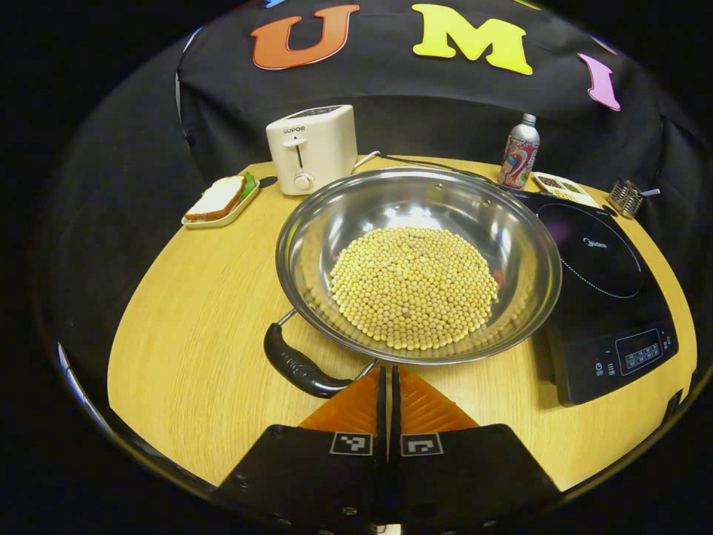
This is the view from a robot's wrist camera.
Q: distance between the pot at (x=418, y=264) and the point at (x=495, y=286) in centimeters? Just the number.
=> 8.4
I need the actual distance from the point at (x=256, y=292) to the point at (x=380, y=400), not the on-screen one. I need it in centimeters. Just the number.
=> 20.8
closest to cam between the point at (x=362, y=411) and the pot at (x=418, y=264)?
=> point at (x=362, y=411)
